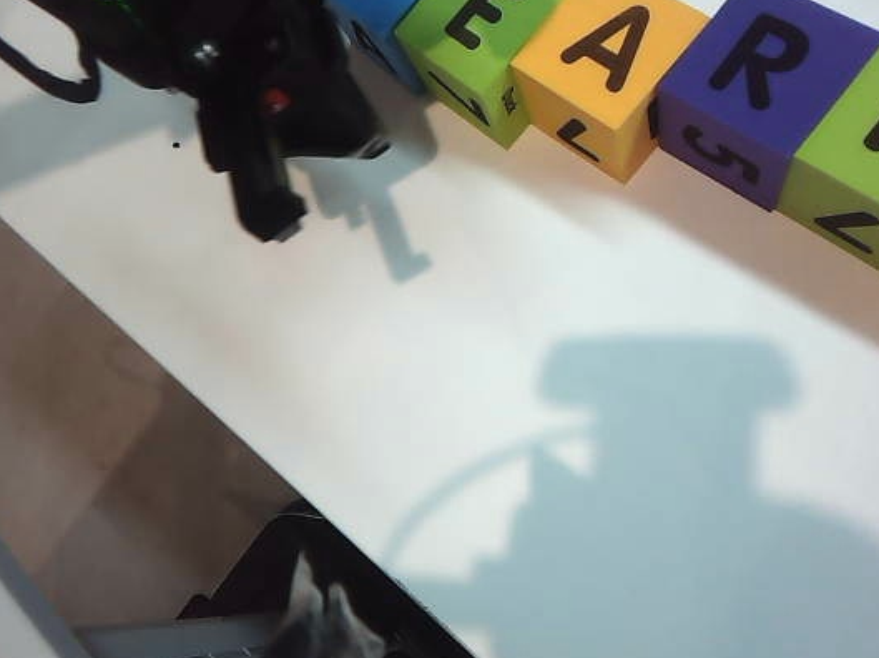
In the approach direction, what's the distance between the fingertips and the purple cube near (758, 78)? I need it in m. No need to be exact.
About 0.20 m.
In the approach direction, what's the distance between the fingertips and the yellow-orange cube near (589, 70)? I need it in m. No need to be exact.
About 0.22 m.
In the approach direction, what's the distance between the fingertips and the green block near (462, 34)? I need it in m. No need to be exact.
About 0.25 m.
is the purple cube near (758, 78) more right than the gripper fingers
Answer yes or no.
Yes
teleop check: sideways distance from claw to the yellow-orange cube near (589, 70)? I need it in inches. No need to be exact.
Estimate: 3 in to the right.
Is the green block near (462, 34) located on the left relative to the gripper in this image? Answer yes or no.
No
